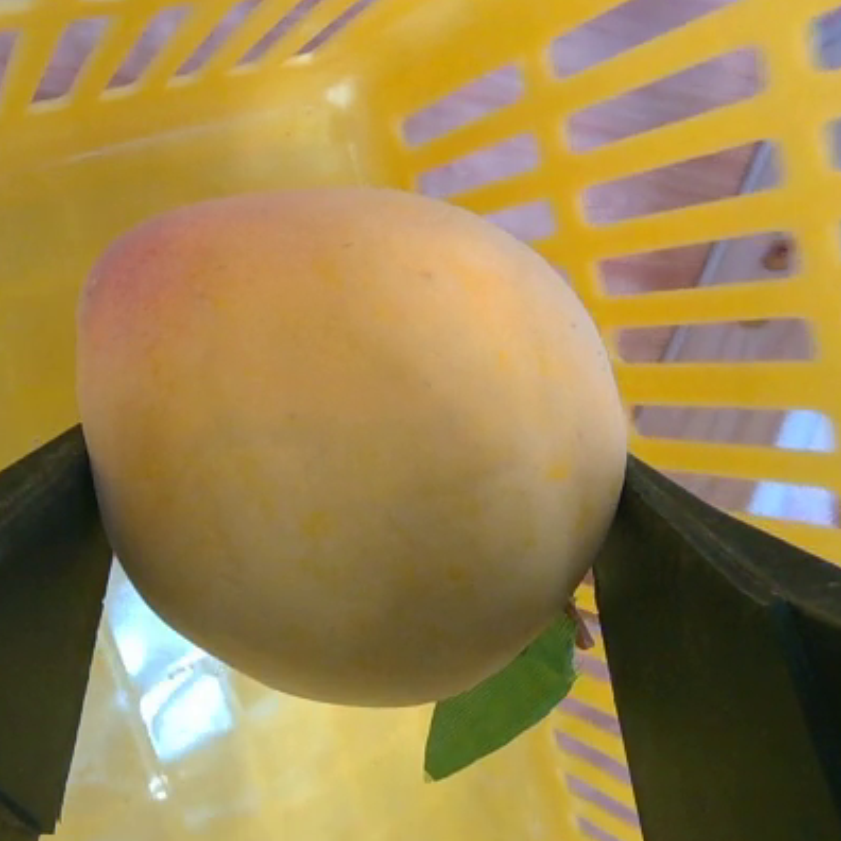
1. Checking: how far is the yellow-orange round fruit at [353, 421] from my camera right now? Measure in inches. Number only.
4.0
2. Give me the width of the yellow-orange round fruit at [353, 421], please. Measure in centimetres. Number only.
7.7
